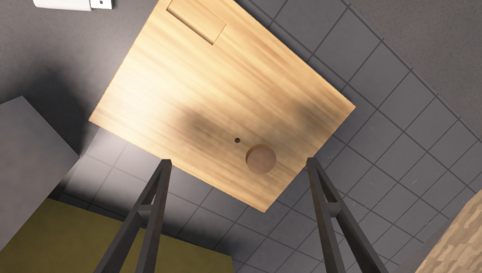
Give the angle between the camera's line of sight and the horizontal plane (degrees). about 65 deg
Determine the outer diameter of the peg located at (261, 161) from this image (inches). about 1 inch
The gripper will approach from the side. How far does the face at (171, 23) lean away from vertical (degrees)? about 90 deg
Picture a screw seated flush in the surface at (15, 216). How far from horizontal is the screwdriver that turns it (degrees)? about 0 deg
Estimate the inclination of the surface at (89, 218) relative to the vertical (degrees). about 0 deg
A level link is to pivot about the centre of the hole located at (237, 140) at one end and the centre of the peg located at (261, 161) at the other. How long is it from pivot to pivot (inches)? about 1 inch
